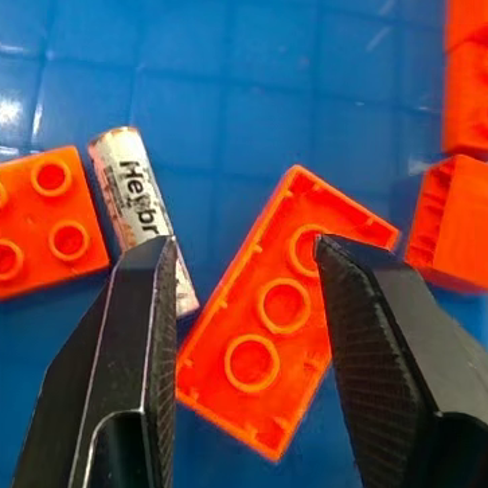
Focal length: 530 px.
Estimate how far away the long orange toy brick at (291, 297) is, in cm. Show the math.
Physical span ≈ 6.3 cm
Endpoints: (218, 425), (348, 199)
Apparent span = √((348 − 218)² + (425 − 199)²) = 261 px
Depth = focal length × physical span / apparent span = 530 × 6.3 / 261 = 12.8 cm
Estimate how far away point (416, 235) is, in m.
0.140
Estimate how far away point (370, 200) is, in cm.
15.1
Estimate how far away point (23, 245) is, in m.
0.126
